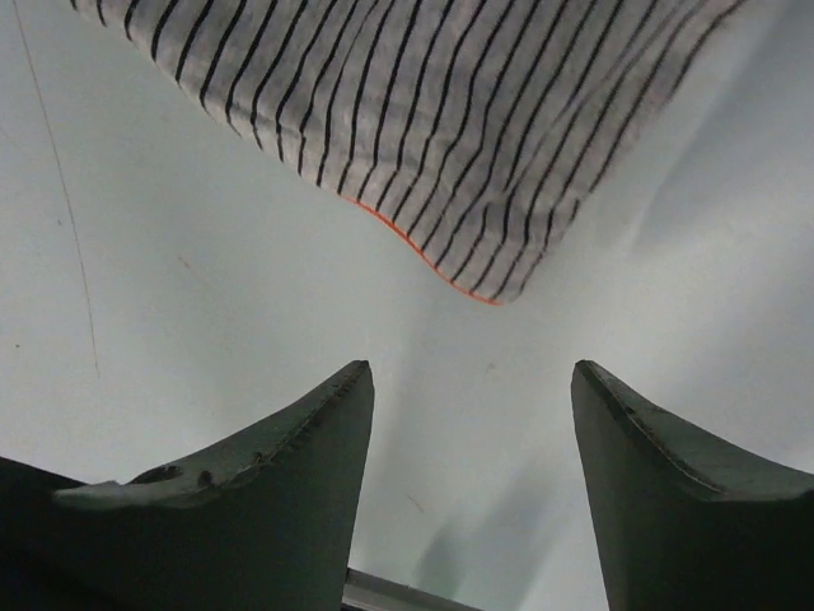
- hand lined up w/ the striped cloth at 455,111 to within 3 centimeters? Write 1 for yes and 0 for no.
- 0
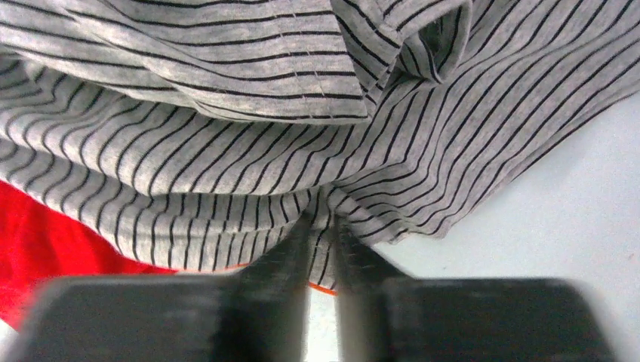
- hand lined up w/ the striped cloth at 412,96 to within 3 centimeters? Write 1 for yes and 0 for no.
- 0
